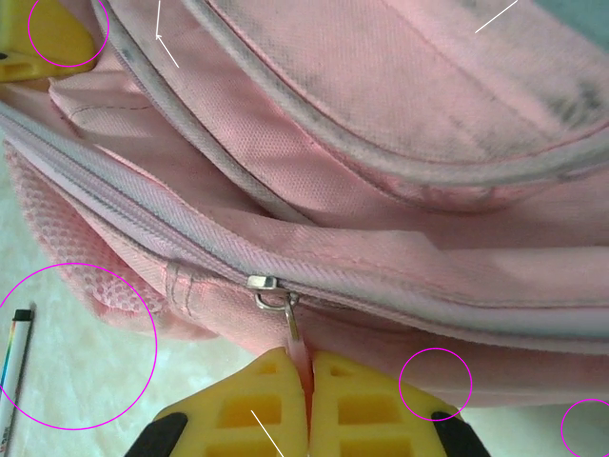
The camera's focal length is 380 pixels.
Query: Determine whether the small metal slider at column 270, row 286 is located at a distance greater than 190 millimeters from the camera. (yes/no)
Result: no
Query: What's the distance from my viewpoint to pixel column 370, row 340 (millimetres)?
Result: Around 94 millimeters.
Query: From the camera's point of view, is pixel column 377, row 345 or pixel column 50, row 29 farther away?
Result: Looks like pixel column 50, row 29.
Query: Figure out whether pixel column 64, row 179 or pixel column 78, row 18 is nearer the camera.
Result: Pixel column 64, row 179, by the look of it.
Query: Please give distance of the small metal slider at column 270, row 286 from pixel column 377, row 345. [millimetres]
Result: About 31 millimeters, straight-line.
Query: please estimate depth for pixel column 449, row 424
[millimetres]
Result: Roughly 60 millimeters.
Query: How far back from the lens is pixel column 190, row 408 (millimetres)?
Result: Around 65 millimeters.
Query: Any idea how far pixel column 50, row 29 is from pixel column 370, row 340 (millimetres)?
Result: approx 154 millimeters
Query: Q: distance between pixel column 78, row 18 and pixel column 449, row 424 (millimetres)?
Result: roughly 180 millimeters
